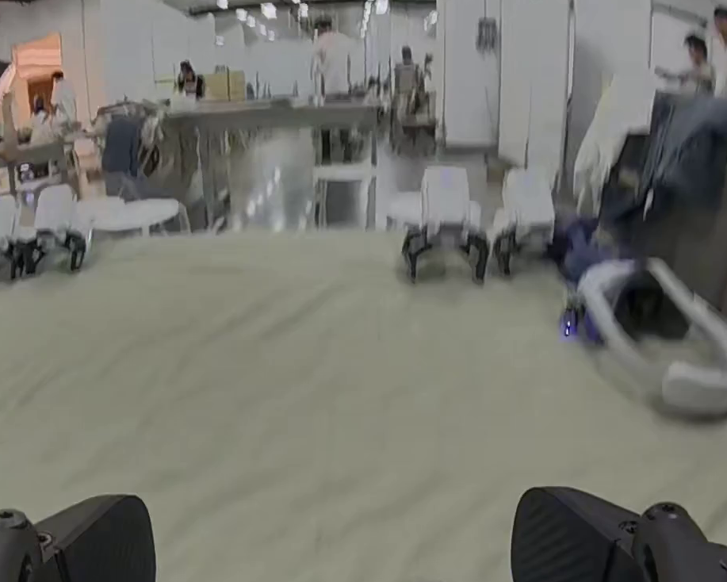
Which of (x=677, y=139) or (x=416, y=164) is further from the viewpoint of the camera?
(x=416, y=164)

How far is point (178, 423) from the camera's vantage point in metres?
0.444

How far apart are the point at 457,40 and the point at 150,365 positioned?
597.6 cm

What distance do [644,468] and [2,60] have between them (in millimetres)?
8735

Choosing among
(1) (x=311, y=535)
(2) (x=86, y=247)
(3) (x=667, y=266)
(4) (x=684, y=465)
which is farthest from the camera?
(2) (x=86, y=247)

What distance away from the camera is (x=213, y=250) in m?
0.951

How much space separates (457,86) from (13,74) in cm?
655.8

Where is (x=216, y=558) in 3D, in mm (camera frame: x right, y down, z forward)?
(-112, 210, 299)

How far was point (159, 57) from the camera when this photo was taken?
6223 millimetres

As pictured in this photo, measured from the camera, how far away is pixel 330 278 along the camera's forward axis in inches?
31.82

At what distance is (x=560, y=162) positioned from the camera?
11.366 feet

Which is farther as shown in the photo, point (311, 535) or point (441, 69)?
point (441, 69)

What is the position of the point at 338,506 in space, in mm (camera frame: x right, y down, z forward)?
(-20, 184, 358)

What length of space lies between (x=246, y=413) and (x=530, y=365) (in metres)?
0.356

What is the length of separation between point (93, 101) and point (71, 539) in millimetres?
7534

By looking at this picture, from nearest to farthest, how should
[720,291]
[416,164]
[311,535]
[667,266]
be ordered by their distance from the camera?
[311,535]
[720,291]
[667,266]
[416,164]

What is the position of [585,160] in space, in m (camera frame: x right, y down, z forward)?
(0.504, -0.292, 0.916)

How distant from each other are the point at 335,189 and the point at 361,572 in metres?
1.893

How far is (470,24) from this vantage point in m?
5.122

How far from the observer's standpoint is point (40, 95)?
549.3cm

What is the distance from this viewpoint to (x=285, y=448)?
42.0cm

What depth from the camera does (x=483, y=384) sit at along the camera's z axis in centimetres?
51.8

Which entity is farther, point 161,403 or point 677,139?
point 677,139
